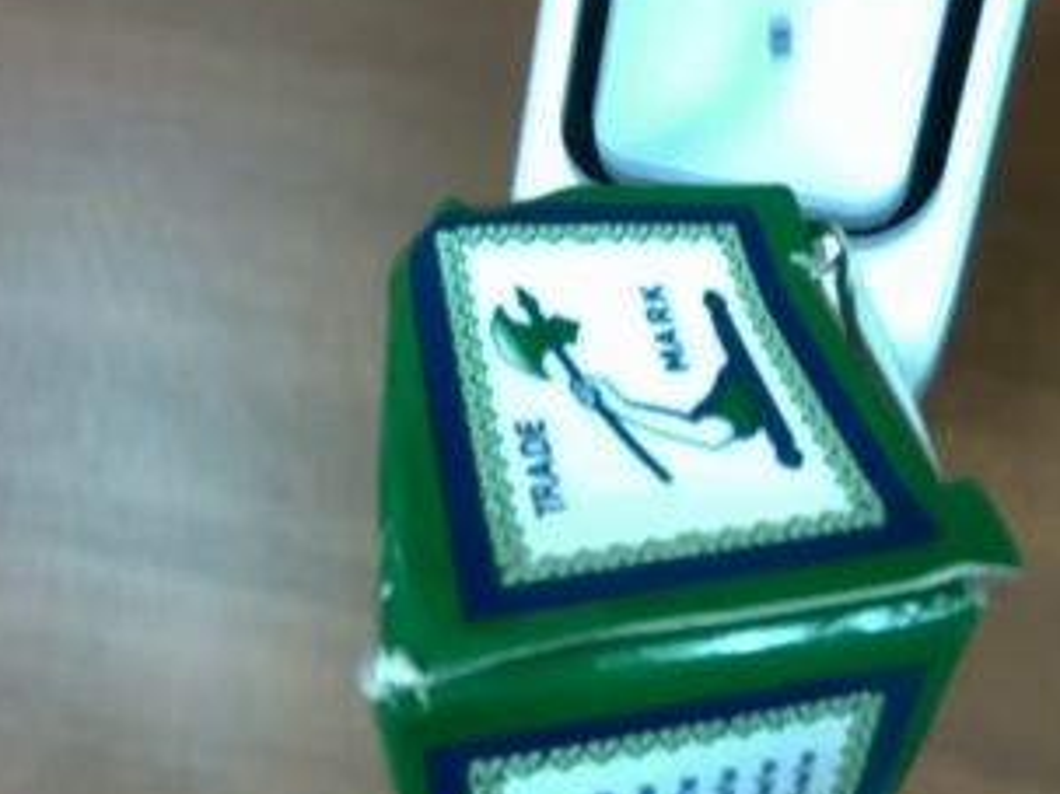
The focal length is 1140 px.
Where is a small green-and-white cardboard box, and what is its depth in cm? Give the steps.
Pixel: (690, 554)
Edge pixels: (380, 652), (942, 686)
Size in pixels = sqrt((942 - 380)**2 + (686 - 652)**2) = 563 px
Real size ~ 2.6 cm
Depth = focal length * real size / size in pixels = 1140 * 2.6 / 563 = 5.3 cm
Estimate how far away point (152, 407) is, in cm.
29.0
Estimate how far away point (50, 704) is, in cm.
28.4
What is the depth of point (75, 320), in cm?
29.4
